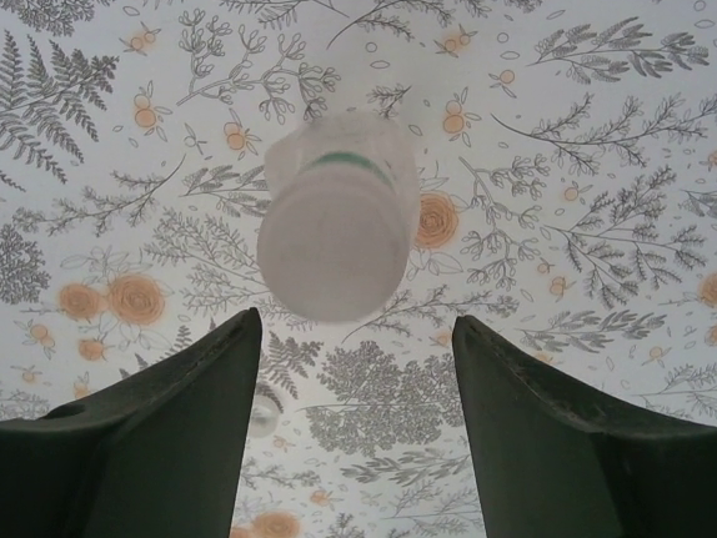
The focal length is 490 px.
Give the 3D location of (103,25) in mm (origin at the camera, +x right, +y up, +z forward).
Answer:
(-152, 145, 288)

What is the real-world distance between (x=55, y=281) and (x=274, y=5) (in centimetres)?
24.2

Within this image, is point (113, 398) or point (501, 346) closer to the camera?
point (113, 398)

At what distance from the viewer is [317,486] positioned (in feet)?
1.37

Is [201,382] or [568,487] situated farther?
[201,382]

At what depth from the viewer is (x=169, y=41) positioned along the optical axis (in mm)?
292

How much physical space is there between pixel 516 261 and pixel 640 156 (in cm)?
10.5

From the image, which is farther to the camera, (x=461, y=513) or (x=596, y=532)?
(x=461, y=513)

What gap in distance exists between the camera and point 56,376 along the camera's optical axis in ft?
1.24

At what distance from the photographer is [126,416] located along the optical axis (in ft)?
0.23

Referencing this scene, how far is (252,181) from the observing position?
32.3 cm

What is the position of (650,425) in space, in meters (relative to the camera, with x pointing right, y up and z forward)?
(0.040, -0.022, 0.068)

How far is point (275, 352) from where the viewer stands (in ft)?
1.22

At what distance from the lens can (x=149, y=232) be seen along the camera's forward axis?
13.21 inches

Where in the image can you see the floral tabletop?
[610,111]

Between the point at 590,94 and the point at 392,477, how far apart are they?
32.8cm

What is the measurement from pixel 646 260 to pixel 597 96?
123 millimetres

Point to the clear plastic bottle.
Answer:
[335, 217]

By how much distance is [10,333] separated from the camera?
364 millimetres
